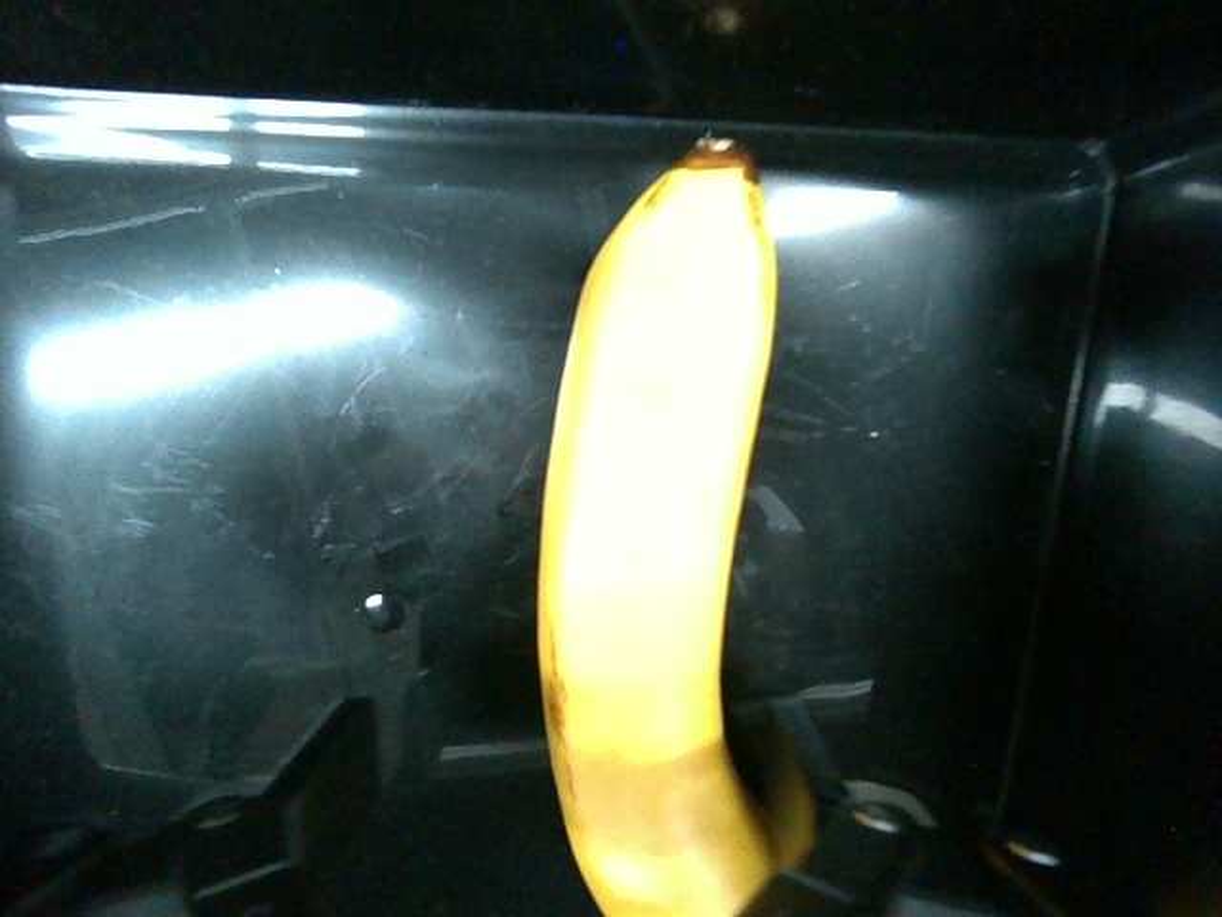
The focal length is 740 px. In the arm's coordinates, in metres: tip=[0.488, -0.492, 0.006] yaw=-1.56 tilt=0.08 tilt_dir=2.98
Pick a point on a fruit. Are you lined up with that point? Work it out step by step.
Fruit: pixel (564, 757)
Spot straight below the gripper: (570, 746)
Error right in the image ≈ 0.002 m
Error up in the image ≈ 0.017 m
Image right, in the arm's axes = (cos(yaw), sin(yaw)) = (cos(-1.56), sin(-1.56)) = (0.011, -1.000)
Image up, in the arm's axes = (-sin(yaw), cos(yaw)) = (1.000, 0.011)
Move = error right · image right + error up · image up = 0.002 · (0.011, -1.000) + 0.017 · (1.000, 0.011) = (0.017, -0.002) m
Goal = tip + move = (0.488, -0.492) + (0.017, -0.002) = (0.505, -0.494) m
Length of the move = √(0.017² + (-0.002)²) = 0.017 m
Lined up (within 0.02 m)? 0.017 < 0.02, so yes
